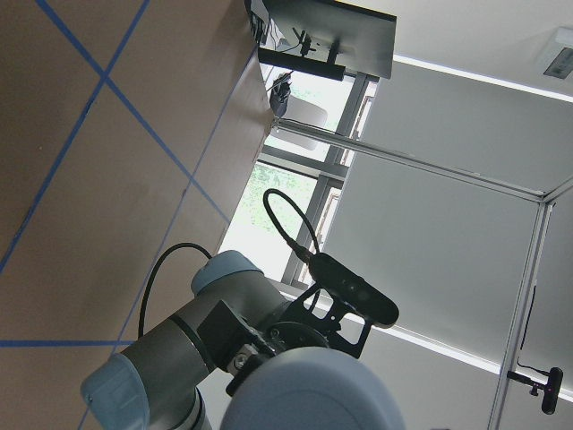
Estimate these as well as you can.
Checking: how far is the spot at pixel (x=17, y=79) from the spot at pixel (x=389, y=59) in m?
Somewhere around 0.89 metres.
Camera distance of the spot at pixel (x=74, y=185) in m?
The spot at pixel (x=74, y=185) sits about 0.62 metres away.
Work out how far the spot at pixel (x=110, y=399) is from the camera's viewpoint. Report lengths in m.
Its depth is about 0.38 metres.
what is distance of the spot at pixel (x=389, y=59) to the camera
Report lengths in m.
Looks like 1.10 metres.
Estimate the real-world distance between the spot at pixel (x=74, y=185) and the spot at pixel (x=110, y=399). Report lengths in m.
Somewhere around 0.35 metres.
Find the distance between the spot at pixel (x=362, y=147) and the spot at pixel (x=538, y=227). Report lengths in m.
About 0.57 metres apart.
